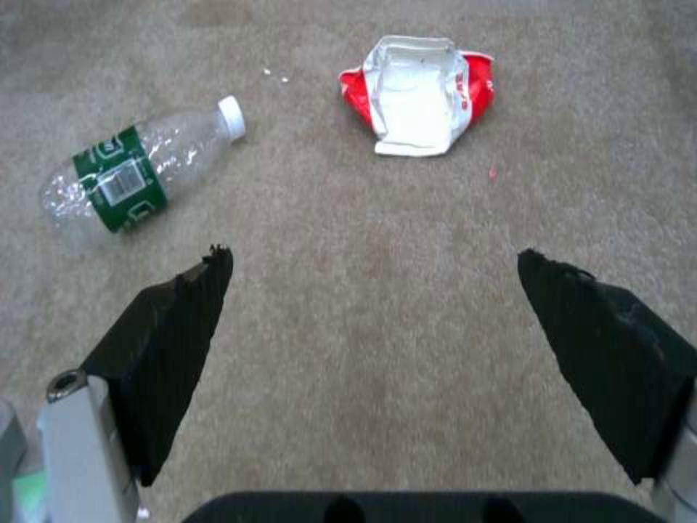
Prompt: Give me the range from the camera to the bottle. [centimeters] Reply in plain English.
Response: 32.0 cm from the camera.

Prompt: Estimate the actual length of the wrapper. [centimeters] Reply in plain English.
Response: 14.9 cm, roughly.

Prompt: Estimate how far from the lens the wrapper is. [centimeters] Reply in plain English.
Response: I'd estimate 34.7 cm.

